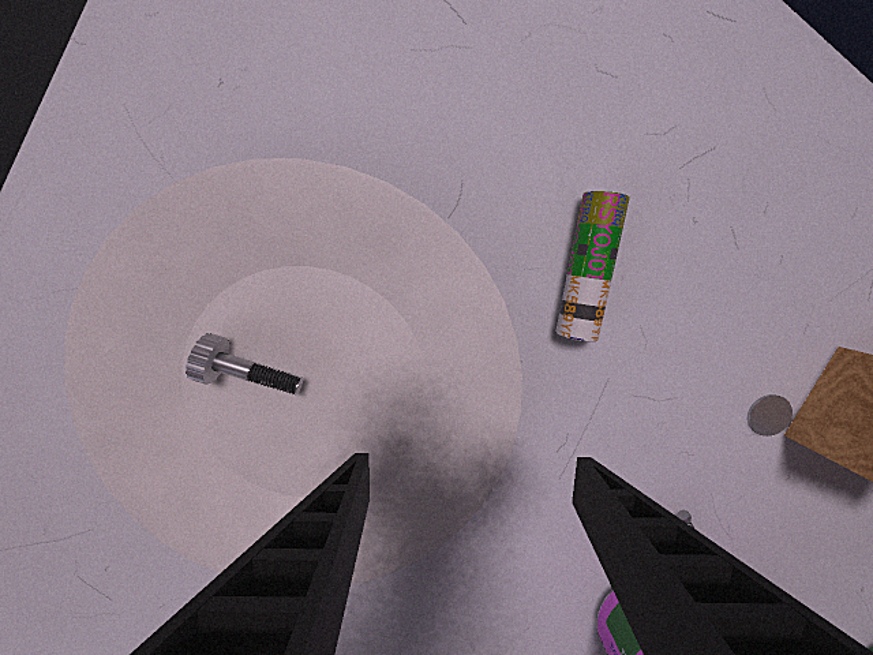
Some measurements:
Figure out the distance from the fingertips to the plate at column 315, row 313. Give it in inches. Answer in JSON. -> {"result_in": 5.5}
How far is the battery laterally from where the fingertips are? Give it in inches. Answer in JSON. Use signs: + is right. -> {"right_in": 2.6}
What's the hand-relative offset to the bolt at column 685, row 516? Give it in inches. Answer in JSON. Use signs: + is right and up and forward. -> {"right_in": 5.4, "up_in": -4.2, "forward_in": 4.7}
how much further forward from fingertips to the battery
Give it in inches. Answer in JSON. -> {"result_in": 4.2}
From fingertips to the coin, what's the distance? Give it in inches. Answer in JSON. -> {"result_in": 8.8}
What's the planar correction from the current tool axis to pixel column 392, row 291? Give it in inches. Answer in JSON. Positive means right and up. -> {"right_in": -1.2, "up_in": 1.1}
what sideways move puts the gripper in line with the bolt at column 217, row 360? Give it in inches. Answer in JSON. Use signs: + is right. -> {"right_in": -4.4}
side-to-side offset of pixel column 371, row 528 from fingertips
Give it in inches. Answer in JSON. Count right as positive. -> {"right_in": -1.7}
